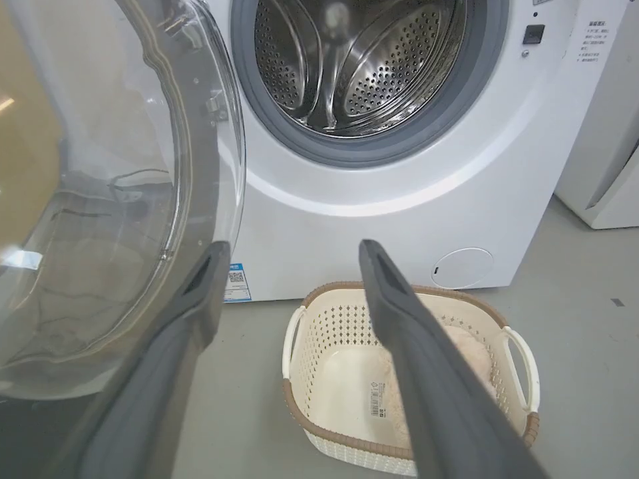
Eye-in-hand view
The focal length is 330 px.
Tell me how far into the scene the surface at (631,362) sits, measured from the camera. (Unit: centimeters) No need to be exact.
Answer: About 57 centimeters.
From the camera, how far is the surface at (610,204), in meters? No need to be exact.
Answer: About 0.77 meters.
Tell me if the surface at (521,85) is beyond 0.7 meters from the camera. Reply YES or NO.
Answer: NO.
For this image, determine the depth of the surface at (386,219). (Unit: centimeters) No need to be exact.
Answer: About 56 centimeters.
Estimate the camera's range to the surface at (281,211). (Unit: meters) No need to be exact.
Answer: About 0.54 meters.
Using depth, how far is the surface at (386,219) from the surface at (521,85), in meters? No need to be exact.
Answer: About 0.27 meters.
